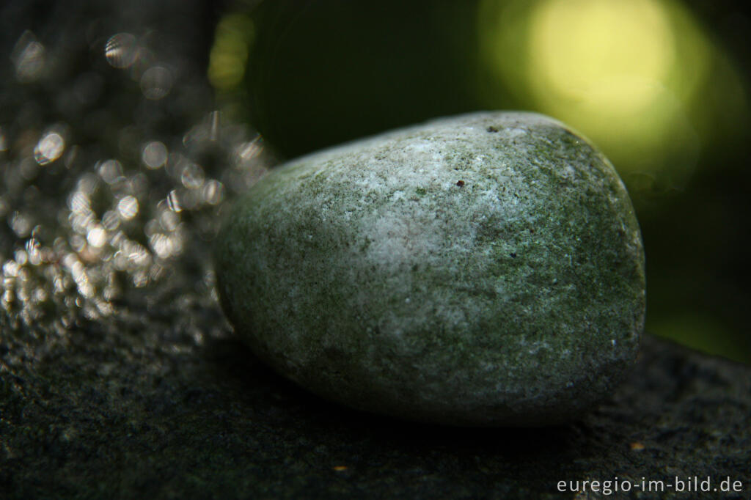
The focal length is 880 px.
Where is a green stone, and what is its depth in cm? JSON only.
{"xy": [444, 271], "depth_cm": 11.5}
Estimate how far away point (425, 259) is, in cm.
11.5
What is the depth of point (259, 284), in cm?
12.5
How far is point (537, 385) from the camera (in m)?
0.12
